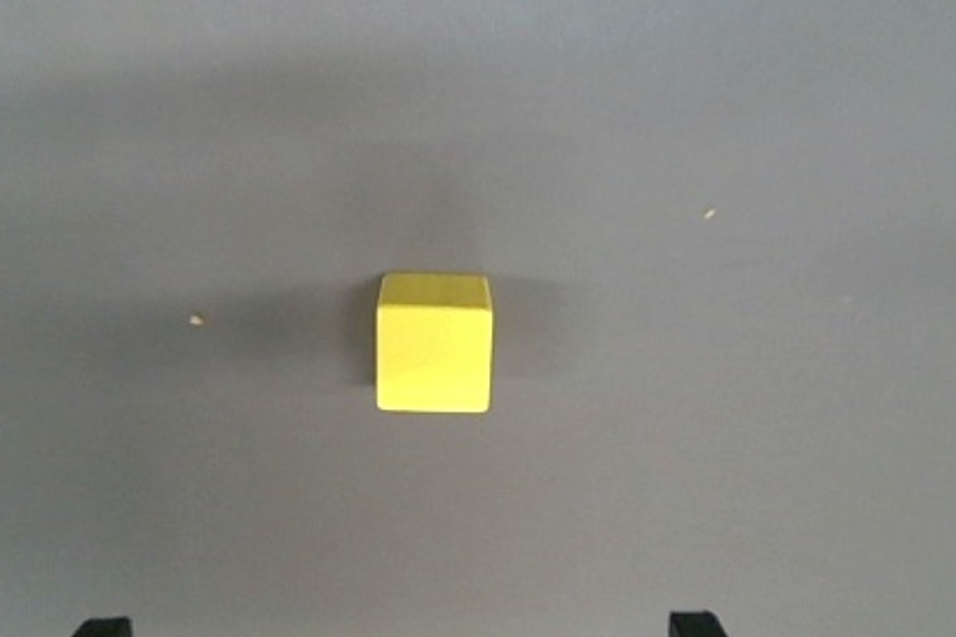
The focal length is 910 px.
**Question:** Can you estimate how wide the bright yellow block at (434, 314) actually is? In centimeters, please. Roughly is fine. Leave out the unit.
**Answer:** 5

